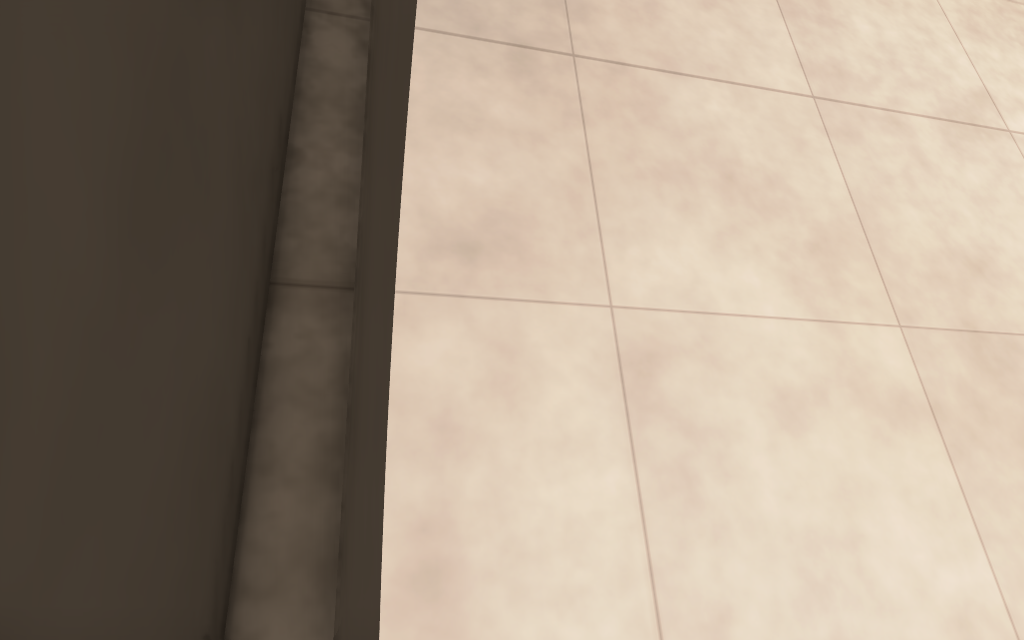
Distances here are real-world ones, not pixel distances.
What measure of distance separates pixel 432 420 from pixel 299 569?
0.209 metres

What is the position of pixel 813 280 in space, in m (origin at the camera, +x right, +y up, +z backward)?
(0.482, 0.063, -0.997)

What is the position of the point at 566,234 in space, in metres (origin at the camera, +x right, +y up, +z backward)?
(0.080, 0.125, -0.913)

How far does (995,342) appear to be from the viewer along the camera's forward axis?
1038 millimetres

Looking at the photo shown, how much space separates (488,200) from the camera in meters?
0.905

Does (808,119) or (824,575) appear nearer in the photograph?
(824,575)

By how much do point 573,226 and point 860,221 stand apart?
1.790 ft

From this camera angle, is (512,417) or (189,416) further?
(512,417)

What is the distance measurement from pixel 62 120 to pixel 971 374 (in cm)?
118.7

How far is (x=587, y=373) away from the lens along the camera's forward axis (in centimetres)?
81.7

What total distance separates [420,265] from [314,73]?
358 millimetres

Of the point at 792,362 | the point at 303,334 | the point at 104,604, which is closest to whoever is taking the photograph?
the point at 104,604

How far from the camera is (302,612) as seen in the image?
0.615 meters

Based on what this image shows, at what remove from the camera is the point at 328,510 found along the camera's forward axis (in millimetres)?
663

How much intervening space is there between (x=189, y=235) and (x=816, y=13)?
1.449 metres

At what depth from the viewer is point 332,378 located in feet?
2.390

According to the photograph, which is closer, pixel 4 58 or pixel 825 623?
pixel 4 58

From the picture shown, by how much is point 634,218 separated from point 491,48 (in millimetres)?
387

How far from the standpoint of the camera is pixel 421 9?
105.3 centimetres

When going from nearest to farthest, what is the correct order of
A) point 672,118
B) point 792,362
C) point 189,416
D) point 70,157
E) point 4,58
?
1. point 4,58
2. point 70,157
3. point 189,416
4. point 792,362
5. point 672,118

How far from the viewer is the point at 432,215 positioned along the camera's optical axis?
0.868 metres

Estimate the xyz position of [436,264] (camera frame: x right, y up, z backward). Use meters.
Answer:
(-0.101, 0.074, -0.834)

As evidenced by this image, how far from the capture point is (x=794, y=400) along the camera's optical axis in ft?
2.890
